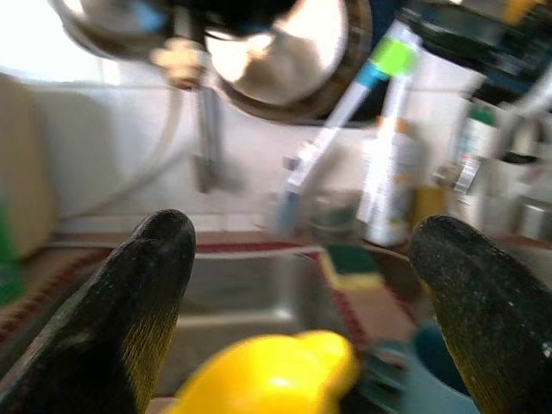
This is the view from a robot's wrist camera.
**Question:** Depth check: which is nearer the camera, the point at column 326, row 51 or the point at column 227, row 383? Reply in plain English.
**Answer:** The point at column 227, row 383.

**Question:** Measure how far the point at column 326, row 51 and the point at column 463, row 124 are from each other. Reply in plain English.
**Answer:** That's roughly 304 mm.

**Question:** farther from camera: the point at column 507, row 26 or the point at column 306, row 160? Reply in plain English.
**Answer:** Probably the point at column 306, row 160.

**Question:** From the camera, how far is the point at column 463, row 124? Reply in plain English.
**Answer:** I'd estimate 638 mm.

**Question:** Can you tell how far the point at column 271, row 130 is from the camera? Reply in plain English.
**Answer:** Its depth is about 639 mm.

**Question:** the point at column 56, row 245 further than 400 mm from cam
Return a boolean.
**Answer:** true

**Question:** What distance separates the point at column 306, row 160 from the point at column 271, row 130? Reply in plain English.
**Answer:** Somewhere around 103 mm.

